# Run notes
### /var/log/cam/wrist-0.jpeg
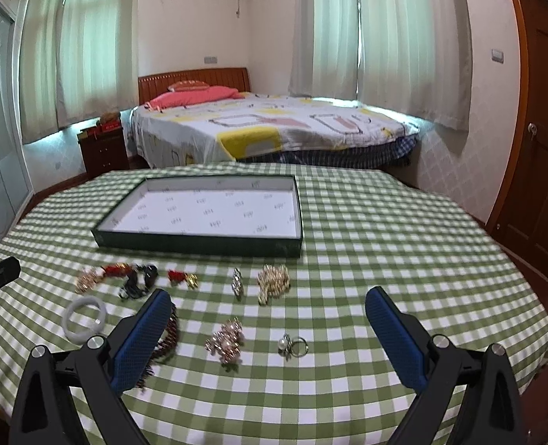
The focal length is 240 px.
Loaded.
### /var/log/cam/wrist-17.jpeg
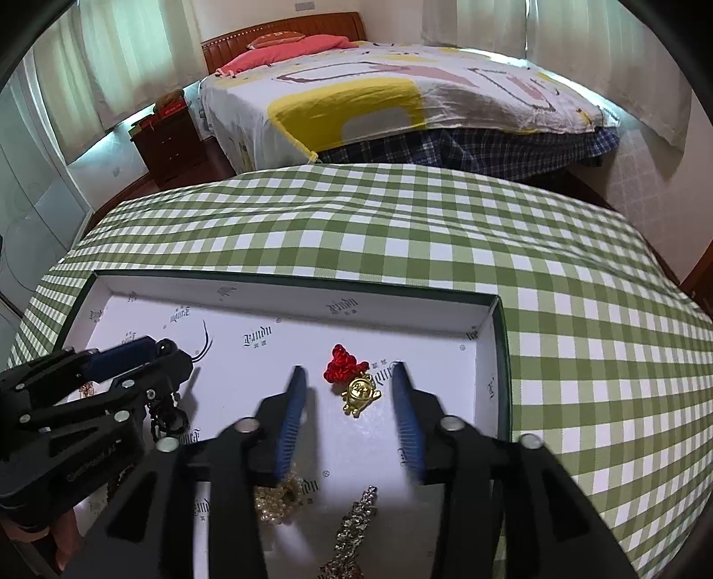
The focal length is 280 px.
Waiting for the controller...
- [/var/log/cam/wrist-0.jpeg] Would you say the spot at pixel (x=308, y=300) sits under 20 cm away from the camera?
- nope
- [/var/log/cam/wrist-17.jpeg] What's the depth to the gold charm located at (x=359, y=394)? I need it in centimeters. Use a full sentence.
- The depth at the gold charm located at (x=359, y=394) is 12.8 cm.
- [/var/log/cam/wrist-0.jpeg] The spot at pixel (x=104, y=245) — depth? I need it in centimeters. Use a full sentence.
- The distance between the camera and the spot at pixel (x=104, y=245) comes out to 32.0 cm.
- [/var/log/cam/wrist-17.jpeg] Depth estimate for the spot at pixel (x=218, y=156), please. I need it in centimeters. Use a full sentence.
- Measured from the camera, the spot at pixel (x=218, y=156) is 160.5 cm away.
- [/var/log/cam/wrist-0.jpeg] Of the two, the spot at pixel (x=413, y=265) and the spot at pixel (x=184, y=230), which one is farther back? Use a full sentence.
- Depth comparison of the spot at pixel (x=413, y=265) and the spot at pixel (x=184, y=230): the farther is the spot at pixel (x=184, y=230).
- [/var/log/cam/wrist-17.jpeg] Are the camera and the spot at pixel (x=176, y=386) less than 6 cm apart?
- nope
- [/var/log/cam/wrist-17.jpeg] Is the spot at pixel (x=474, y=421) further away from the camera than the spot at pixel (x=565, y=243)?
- nope
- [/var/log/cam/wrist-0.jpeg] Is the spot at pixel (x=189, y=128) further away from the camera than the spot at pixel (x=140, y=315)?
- yep
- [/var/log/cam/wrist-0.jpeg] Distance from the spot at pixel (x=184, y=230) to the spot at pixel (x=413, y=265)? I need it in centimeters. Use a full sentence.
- The Euclidean distance from the spot at pixel (x=413, y=265) to the spot at pixel (x=184, y=230) measures 35.7 cm.
